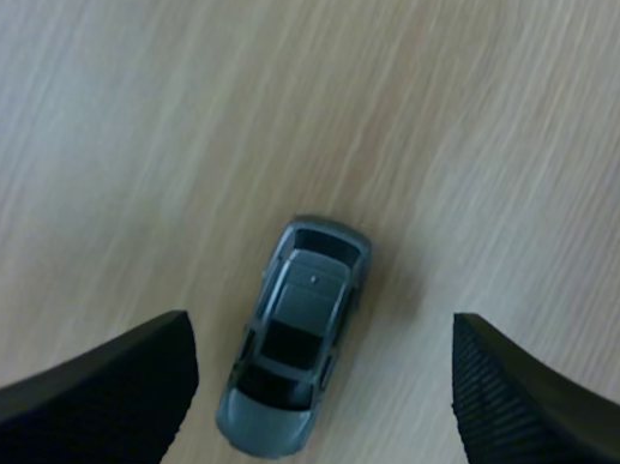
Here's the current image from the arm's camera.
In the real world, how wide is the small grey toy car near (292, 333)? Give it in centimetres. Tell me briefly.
The physical width of the small grey toy car near (292, 333) comes out to 2.5 centimetres.
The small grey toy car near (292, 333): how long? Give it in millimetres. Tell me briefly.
The length of the small grey toy car near (292, 333) is about 68 millimetres.
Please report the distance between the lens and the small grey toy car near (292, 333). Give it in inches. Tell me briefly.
Measured from the camera, the small grey toy car near (292, 333) is 4.7 inches away.
